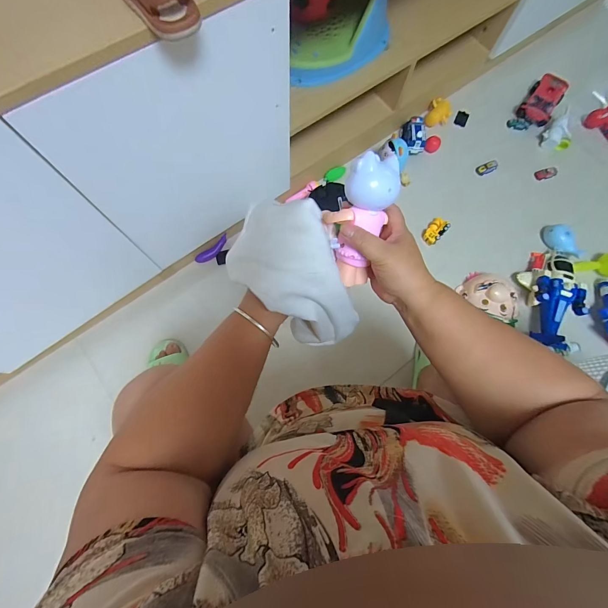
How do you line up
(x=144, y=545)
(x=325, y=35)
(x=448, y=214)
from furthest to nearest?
(x=448, y=214), (x=325, y=35), (x=144, y=545)

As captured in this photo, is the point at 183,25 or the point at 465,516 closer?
the point at 465,516

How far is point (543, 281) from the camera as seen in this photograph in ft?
2.758

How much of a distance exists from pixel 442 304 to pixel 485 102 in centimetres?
109.1

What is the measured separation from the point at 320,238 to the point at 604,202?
1341 millimetres

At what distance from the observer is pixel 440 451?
26.3 cm

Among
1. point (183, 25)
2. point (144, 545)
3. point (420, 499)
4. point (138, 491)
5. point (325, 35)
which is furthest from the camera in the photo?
point (325, 35)

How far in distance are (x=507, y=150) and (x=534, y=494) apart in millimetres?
1195

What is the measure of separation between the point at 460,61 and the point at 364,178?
3.723 feet

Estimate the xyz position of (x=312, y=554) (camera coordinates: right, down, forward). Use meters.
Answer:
(0.005, 0.159, 0.193)

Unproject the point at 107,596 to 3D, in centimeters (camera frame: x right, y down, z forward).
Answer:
(-10.3, 15.3, 15.8)

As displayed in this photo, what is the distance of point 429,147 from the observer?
1027mm

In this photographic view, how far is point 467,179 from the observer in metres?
1.125

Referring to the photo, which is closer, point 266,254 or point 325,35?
point 266,254

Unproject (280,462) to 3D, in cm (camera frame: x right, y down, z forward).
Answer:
(-2.1, 14.3, 27.5)

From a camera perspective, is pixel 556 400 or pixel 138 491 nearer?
pixel 138 491

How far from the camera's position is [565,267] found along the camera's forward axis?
0.864 metres

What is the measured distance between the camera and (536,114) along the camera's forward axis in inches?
41.66

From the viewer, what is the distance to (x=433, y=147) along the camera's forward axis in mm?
1022

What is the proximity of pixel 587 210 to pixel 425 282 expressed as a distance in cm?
127.3

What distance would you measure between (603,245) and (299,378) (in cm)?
122.4

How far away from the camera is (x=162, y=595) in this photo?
155 mm

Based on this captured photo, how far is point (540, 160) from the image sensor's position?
1046 mm
